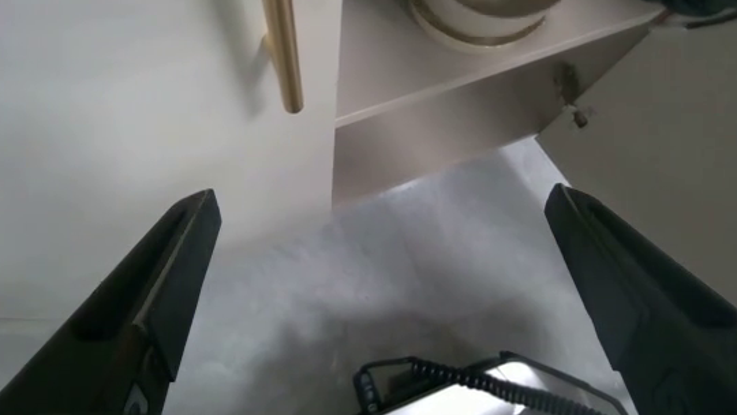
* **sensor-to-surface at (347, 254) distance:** 30.7in.
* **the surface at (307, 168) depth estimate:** 19.2in.
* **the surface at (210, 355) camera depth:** 27.8in.
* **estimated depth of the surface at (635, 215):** 25.8in.
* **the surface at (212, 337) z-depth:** 28.1in.
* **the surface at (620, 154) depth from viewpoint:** 24.8in.
